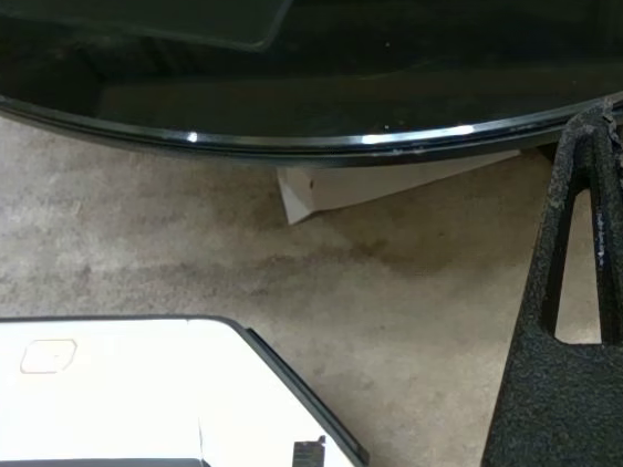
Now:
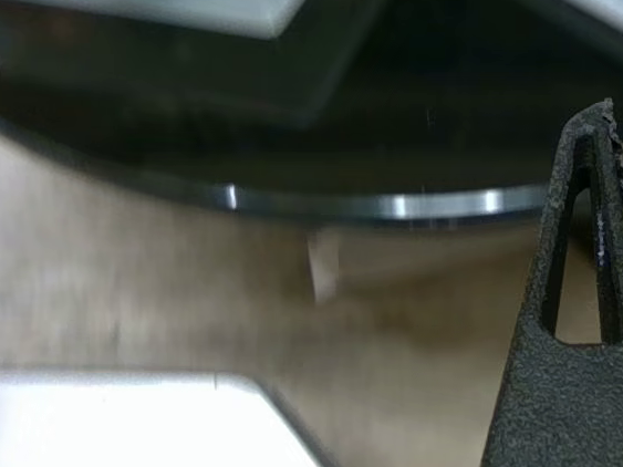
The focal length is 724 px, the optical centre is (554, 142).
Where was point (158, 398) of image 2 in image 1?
[131, 339]
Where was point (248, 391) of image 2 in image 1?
[224, 331]
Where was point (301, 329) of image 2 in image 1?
[277, 258]
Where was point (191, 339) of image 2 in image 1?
[165, 272]
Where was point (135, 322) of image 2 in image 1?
[105, 259]
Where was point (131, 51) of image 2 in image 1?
out of view
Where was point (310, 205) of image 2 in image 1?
[267, 140]
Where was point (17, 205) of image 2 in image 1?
out of view
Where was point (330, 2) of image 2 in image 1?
out of view
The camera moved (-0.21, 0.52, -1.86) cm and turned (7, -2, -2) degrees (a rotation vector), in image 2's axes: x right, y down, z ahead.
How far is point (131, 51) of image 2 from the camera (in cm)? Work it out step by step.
In image 1: out of view, so can't triangulate
Depth ≈ 45.0 cm
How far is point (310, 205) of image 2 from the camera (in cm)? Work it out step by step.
In image 1: (267, 140)
Lens distortion: small
With the camera's turn undone = (267, 140) rotated by (-7, 2, 2) degrees = (293, 219)
Parallax in x = 293 − 310 = -17 px
Pixels from centre = 293 − 554 = -261 px
Depth = (focal length × move right − pixels from centre × move ahead) ÷ parallax = (724 × (-0.21) − (-261) × (-1.86)) ÷ (-17) = (-152.04 − 485.46) ÷ (-17) = -637.5 ÷ (-17) = 37.5 cm
